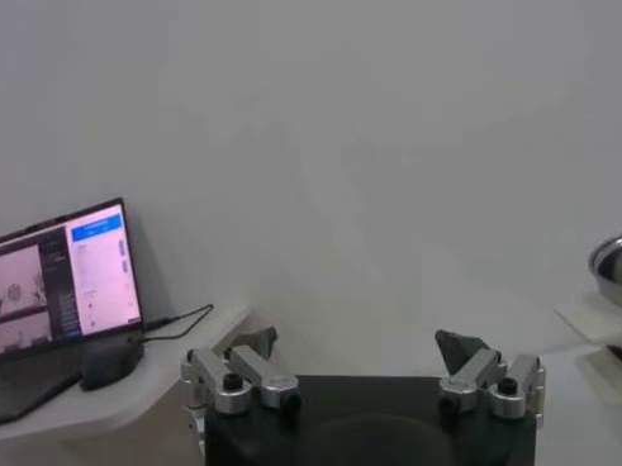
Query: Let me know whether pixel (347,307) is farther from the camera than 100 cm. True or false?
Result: false
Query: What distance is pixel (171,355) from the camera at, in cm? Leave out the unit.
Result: 59.9
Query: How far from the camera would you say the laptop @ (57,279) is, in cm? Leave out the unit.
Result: 81.7
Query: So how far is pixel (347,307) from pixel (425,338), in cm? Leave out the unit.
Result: 14.3
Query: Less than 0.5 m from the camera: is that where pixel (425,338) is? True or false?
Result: false
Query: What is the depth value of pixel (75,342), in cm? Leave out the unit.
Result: 79.3
